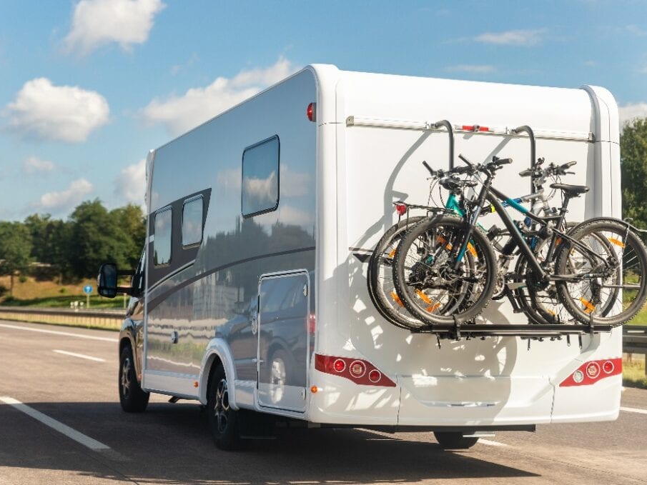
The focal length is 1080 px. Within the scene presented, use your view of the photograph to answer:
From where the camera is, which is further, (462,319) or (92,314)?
(92,314)

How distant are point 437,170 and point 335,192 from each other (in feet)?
2.66

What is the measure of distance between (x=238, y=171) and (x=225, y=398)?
1928 mm

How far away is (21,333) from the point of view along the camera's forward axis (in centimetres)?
3810

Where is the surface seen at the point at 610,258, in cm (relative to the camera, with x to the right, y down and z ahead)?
(204, 11, 764)

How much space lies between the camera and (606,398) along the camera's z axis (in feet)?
26.4

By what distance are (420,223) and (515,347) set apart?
1316mm

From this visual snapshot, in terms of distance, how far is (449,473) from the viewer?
8258 mm

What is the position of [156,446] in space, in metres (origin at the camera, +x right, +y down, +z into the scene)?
(-1.52, 1.85, 9.78)

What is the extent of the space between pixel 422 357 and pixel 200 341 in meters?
2.90

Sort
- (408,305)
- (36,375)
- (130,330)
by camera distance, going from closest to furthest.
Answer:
(408,305) → (130,330) → (36,375)

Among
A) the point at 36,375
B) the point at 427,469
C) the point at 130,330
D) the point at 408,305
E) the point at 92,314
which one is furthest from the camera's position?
the point at 92,314

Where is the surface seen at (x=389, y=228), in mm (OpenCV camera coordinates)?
(455, -93, 7363)

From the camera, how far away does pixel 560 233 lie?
7518mm

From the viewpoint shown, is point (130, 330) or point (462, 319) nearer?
point (462, 319)

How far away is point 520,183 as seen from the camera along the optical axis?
26.3 feet

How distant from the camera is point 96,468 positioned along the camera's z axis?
27.4ft

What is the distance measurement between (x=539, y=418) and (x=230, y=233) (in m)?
3.04

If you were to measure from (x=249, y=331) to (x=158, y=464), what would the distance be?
1.29 m

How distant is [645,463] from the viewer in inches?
352

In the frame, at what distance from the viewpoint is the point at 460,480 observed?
7.93m

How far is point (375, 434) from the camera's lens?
1079 centimetres
